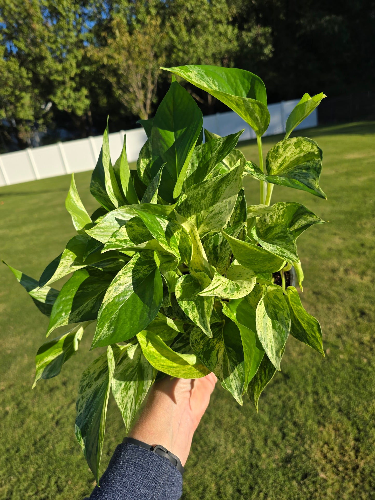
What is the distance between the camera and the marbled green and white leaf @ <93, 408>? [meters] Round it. 0.43
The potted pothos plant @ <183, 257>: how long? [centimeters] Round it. 42
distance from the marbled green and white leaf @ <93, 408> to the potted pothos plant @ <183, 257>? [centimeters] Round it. 18
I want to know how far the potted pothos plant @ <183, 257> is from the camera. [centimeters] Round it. 42
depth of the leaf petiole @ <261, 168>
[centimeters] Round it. 48
